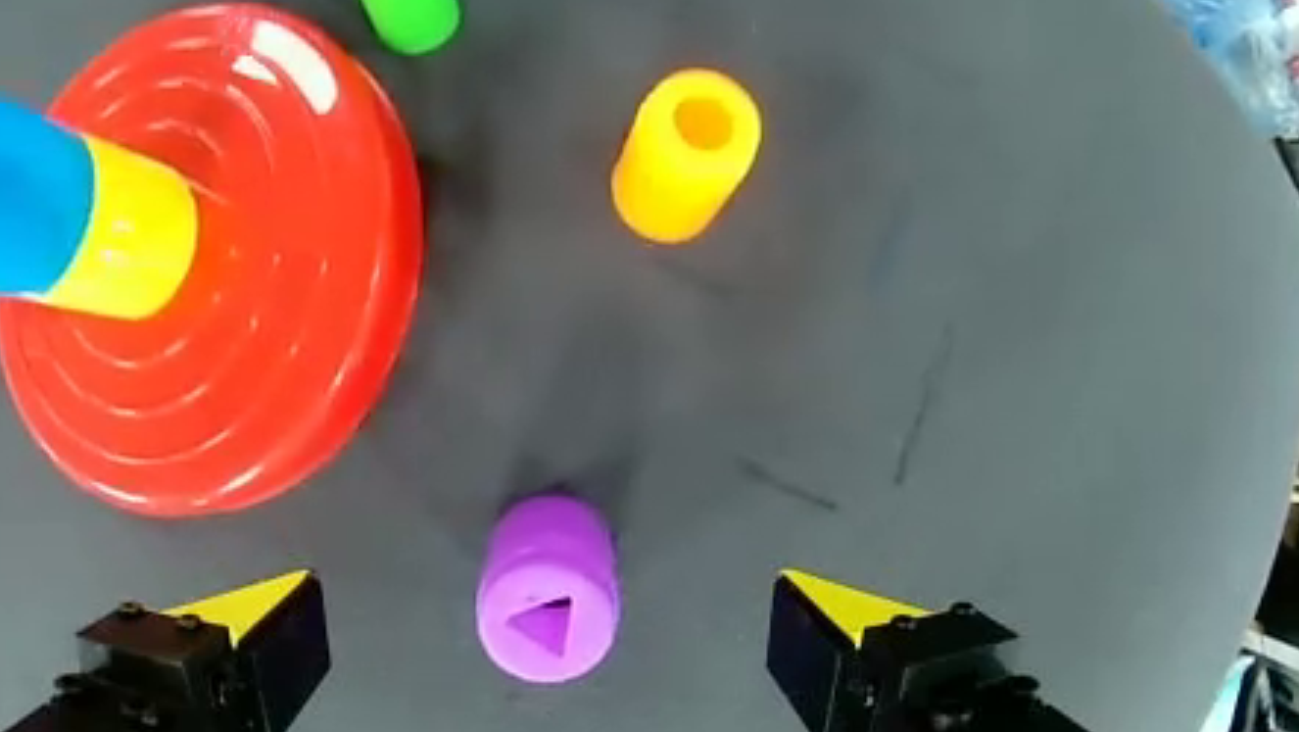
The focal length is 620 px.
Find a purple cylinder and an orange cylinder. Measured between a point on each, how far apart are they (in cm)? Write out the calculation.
Purple cylinder: pixel (551, 589), depth ≈ 12.5 cm
Orange cylinder: pixel (686, 154), depth ≈ 12.6 cm
Difference across the image ≈ 9.6 cm
Depth difference = 12.6 − 12.5 = 0.1 cm
Straight-line distance = √(difference across the image² + depth difference²) = √(9.6² + 0.1²) = 9.6 cm
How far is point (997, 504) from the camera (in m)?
0.176
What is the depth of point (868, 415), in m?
0.178
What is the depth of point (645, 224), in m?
0.169
